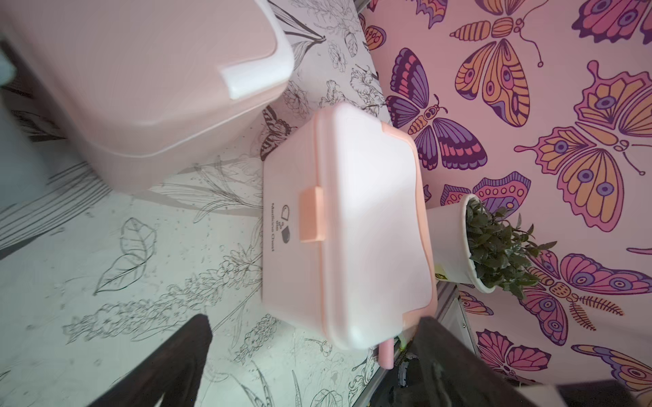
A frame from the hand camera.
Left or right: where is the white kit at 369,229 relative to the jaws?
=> right
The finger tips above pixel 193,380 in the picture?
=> yes
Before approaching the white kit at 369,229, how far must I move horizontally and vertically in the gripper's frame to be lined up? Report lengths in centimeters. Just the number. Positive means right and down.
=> 5.1, 3.0
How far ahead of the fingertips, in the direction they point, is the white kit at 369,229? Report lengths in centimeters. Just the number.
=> 11.5
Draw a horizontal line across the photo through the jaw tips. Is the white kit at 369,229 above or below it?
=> above
